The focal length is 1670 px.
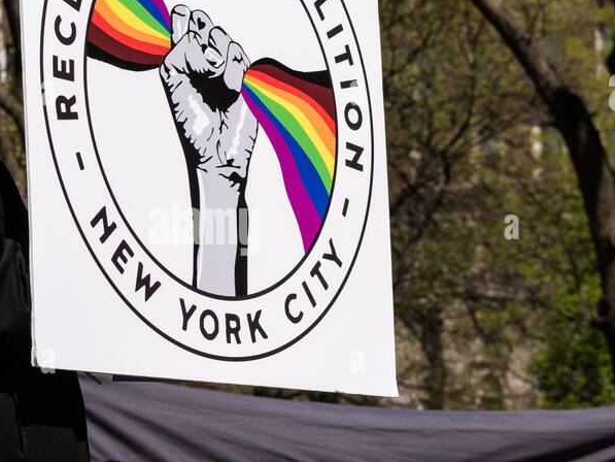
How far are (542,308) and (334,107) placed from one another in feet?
57.7

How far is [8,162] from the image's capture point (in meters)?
14.0

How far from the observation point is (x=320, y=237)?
358 centimetres

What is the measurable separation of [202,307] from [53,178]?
0.42 metres

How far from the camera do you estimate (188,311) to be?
325 centimetres

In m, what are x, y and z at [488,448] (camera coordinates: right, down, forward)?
(0.84, 1.01, 7.80)

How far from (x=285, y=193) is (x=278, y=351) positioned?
36 cm

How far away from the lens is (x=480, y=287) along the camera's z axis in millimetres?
19589

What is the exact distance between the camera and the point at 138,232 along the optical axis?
3216mm

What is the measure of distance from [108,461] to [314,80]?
392 cm

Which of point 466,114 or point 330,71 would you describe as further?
point 466,114

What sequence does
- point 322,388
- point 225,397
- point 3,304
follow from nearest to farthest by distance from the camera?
1. point 3,304
2. point 322,388
3. point 225,397

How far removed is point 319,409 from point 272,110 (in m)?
4.19

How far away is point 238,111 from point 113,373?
710 millimetres

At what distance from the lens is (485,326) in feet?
67.1

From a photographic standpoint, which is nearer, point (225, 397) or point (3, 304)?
point (3, 304)

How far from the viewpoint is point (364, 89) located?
3785 millimetres

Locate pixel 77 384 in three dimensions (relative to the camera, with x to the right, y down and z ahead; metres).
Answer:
(-0.42, 0.28, 3.05)

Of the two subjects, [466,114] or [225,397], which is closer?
[225,397]

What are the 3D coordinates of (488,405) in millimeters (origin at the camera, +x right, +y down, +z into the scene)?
(2126, 2053, 19762)

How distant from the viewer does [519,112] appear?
63.0 ft

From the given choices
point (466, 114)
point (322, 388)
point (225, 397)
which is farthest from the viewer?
point (466, 114)

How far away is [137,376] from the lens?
123 inches
